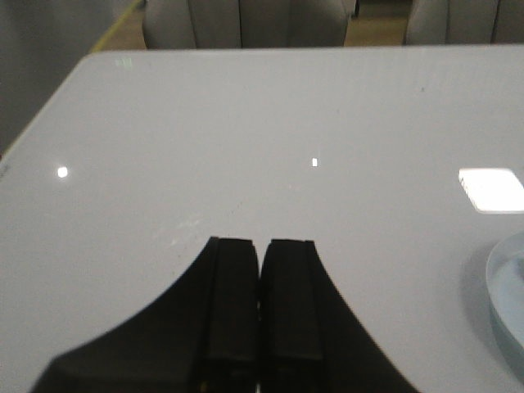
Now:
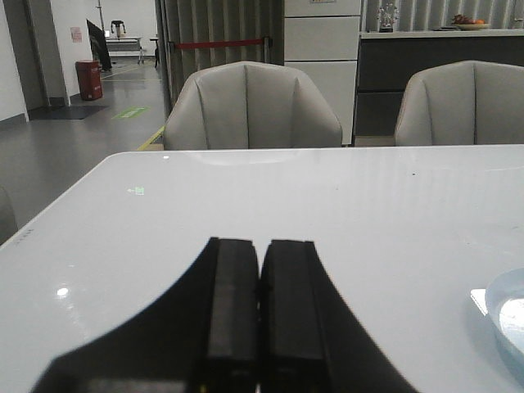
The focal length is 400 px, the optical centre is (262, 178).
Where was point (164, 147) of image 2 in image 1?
[146, 43]
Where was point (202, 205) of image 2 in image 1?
[191, 134]
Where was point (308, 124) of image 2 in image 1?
[308, 13]
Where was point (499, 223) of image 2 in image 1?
[509, 160]
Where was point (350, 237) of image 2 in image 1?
[349, 181]
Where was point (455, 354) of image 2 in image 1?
[448, 333]
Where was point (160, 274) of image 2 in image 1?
[149, 230]
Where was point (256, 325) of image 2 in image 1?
on the gripper
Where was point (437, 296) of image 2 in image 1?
[435, 260]
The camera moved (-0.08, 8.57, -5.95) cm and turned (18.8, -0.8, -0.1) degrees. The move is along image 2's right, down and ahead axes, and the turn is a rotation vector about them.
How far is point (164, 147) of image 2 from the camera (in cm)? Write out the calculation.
Same point in image 1: (146, 43)
Lens distortion: small
Without the rotation = (146, 43) rotated by (-18.8, 0.8, 0.1) degrees = (158, 179)
Parallax in y = 179 − 147 = 32 px
Pixels from centre = 179 − 178 = 1 px
Depth = (focal length × move down − pixels from centre × move ahead) / parallax = (400 × 8.57 − 1 × (-5.95)) / 32 = (3428 − (-5.95)) / 32 = 3433.95 / 32 = 107.3 cm
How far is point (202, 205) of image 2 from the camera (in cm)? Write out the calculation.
Same point in image 1: (191, 134)
Lens distortion: small
Without the rotation = (191, 134) rotated by (-18.8, 0.8, 0.1) degrees = (196, 267)
Parallax in y = 267 − 205 = 62 px
Pixels from centre = 267 − 178 = 89 px
Depth = (focal length × move down − pixels from centre × move ahead) / parallax = (400 × 8.57 − 89 × (-5.95)) / 62 = (3428 − (-529.55)) / 62 = 3957.55 / 62 = 63.8 cm
